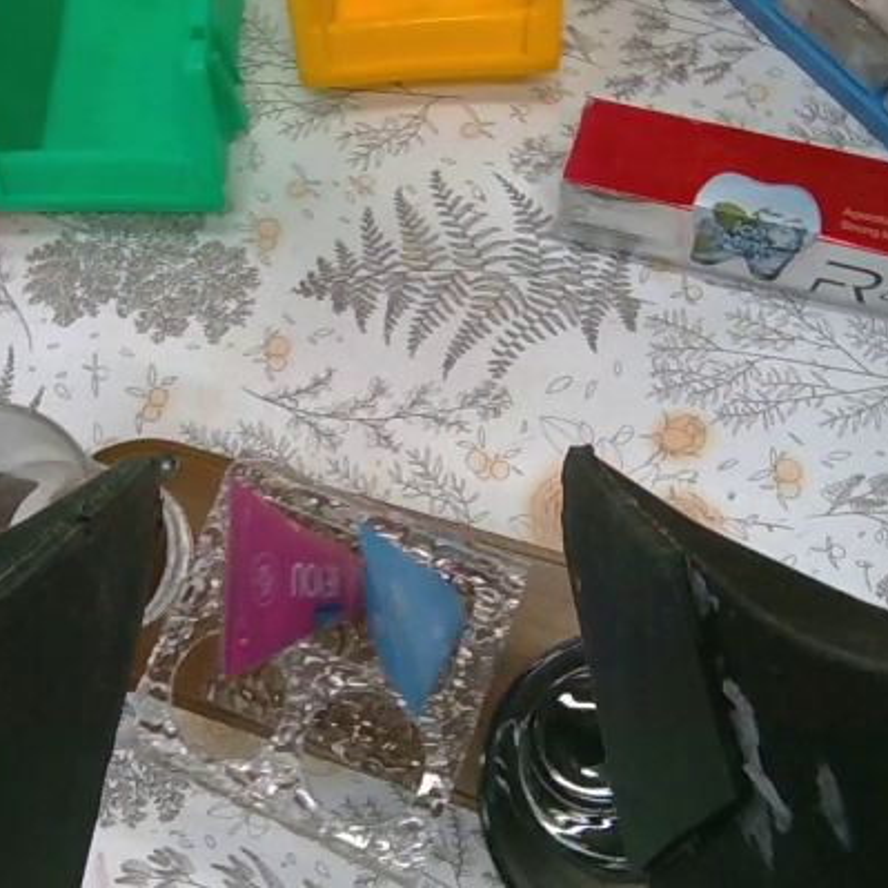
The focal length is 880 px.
Q1. What distance is the toothpaste box at (731, 203) from the camera at (cm)?
A1. 34.8 centimeters.

Q2. what sideways move puts the gripper in line with the toothpaste box at (731, 203) (cm)?
A2. 14.6 centimeters to the right.

